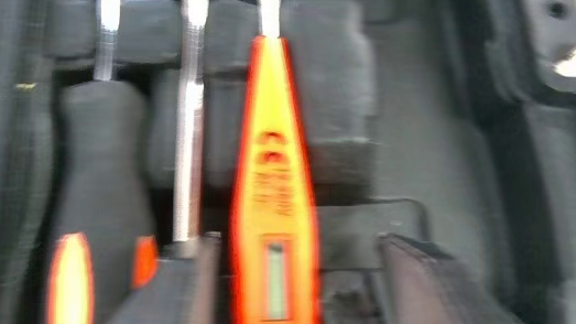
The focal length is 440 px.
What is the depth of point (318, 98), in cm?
10.6
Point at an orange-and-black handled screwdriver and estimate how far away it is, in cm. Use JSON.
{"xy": [75, 280], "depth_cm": 9.2}
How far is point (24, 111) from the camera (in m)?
0.10
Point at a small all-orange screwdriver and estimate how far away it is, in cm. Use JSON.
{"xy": [271, 257], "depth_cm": 9.5}
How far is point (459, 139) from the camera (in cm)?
12.3
